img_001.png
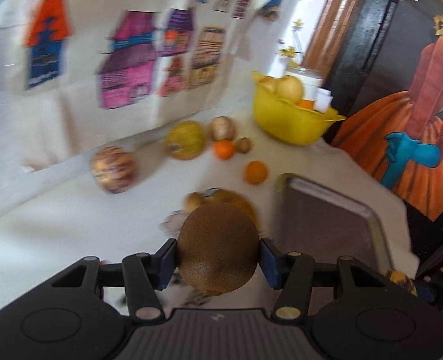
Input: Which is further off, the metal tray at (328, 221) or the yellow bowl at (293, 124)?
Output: The yellow bowl.
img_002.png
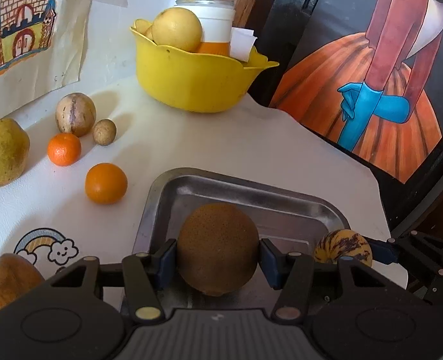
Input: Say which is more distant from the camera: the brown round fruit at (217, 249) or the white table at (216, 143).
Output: The white table.
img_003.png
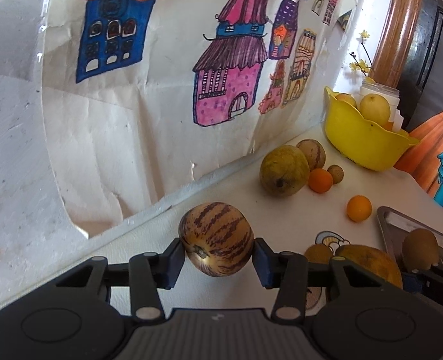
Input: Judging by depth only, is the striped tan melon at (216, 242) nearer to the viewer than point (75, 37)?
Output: No.
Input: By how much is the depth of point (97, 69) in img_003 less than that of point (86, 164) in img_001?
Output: 16.2 cm.
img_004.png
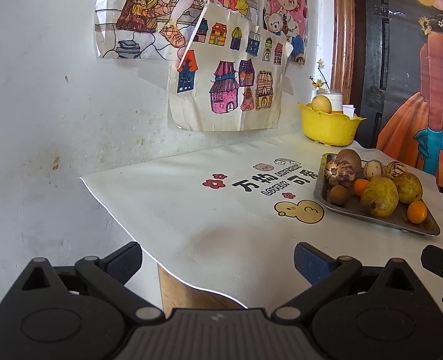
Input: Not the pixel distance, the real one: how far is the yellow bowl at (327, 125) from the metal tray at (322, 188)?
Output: 35.4 cm.
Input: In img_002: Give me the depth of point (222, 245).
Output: 12.8 cm.
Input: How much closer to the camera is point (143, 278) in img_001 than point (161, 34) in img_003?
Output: 2.8 cm.
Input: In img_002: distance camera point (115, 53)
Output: 30.2 cm.
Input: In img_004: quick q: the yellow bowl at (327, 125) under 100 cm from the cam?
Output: Yes.
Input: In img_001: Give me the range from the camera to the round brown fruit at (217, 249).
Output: 12.5 cm.
